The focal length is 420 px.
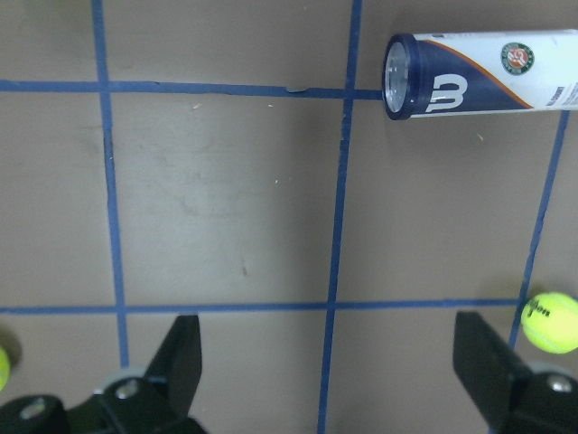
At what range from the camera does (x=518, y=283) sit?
1.704ft

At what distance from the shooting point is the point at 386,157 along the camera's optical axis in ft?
1.490

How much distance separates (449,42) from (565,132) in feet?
0.665

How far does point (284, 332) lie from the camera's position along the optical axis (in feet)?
1.665

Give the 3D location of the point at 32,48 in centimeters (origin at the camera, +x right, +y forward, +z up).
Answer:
(-24.4, 38.8, 15.4)

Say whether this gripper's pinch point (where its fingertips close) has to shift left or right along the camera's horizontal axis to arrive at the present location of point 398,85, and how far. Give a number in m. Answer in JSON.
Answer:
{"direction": "right", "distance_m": 0.087}

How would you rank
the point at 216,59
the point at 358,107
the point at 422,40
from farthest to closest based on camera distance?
the point at 358,107 → the point at 216,59 → the point at 422,40

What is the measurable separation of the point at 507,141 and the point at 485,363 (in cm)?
40.5

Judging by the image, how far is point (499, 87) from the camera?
1.211ft

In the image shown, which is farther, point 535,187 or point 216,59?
point 535,187

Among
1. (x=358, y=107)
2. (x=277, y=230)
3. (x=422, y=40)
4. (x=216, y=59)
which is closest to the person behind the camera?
(x=422, y=40)

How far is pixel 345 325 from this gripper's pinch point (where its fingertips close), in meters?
0.369

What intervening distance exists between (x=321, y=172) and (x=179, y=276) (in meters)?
0.196

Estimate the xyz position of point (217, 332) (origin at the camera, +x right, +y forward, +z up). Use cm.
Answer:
(-9.3, 49.8, -13.8)

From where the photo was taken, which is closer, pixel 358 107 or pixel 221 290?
pixel 358 107

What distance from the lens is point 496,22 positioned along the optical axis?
42.5cm

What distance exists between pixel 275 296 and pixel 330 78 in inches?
9.75

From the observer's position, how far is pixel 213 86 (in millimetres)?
414

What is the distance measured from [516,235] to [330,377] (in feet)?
0.935

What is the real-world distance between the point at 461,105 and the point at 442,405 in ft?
1.326

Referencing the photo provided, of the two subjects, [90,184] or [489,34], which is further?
[90,184]

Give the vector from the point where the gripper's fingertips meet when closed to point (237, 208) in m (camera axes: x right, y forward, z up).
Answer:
(-0.074, 0.295, 0.046)

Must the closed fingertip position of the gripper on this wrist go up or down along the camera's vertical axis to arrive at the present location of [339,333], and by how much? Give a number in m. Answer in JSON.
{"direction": "down", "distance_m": 0.105}

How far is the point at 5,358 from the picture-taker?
1.498ft

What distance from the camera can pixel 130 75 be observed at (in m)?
0.404

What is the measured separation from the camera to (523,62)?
1.199ft

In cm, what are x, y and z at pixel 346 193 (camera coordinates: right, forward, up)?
(5.5, 46.2, 2.3)
